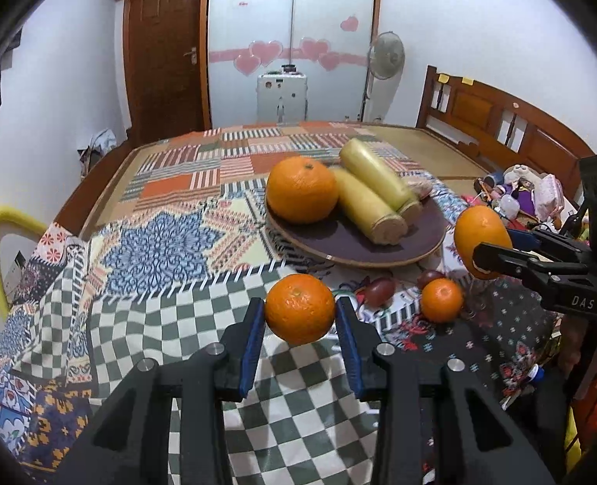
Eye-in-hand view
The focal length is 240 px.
What's the range from the camera to the spot at (255, 98)? -> 1.746 m
What's the distance between the mandarin at (300, 308) and the checkered cloth at (145, 323)? -> 0.131 m
How far off is the checkered cloth at (145, 323) from whoever took this picture? -> 0.150 m
which is deeper the mandarin at (300, 308) or the spot at (211, 364) -> the mandarin at (300, 308)
Is the spot at (423, 145) nearer the camera than the spot at (160, 73) is? (Y/N) -> Y
